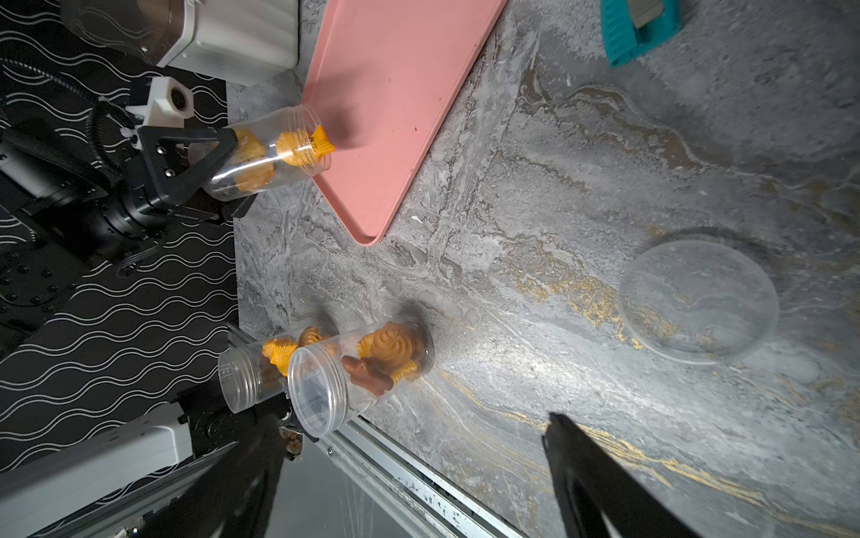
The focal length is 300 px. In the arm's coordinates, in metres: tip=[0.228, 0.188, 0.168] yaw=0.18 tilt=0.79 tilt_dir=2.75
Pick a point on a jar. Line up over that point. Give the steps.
Jar: at (354, 368)
Going straight down, the gripper lands at: (562, 326)
Error right in the image ≈ -0.132 m
Error up in the image ≈ -0.038 m
Image right, in the arm's axes = (cos(yaw), sin(yaw)) = (cos(0.18), sin(0.18)) = (0.984, 0.179)
Image up, in the arm's axes = (-sin(yaw), cos(yaw)) = (-0.179, 0.984)
Move = error right × image right + error up × image up = -0.132 × (0.984, 0.179) + (-0.038) × (-0.179, 0.984) = (-0.123, -0.061) m
Goal = tip + move = (0.228, 0.188) + (-0.123, -0.061) = (0.105, 0.127) m
Distance to move = √((-0.123)² + (-0.061)²) = 0.137 m
Lined up already (within 0.02 m)? 0.137 ≥ 0.02, so no
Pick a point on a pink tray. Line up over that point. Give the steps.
Pink tray: at (395, 54)
Going straight down, the gripper lands at: (562, 326)
Error right in the image ≈ -0.159 m
Error up in the image ≈ 0.227 m
Image right, in the arm's axes = (cos(yaw), sin(yaw)) = (cos(0.18), sin(0.18)) = (0.984, 0.179)
Image up, in the arm's axes = (-sin(yaw), cos(yaw)) = (-0.179, 0.984)
Move = error right × image right + error up × image up = -0.159 × (0.984, 0.179) + 0.227 × (-0.179, 0.984) = (-0.197, 0.195) m
Goal = tip + move = (0.228, 0.188) + (-0.197, 0.195) = (0.031, 0.383) m
Distance to move = √((-0.197)² + 0.195²) = 0.277 m
Lined up already (within 0.02 m)? 0.277 ≥ 0.02, so no
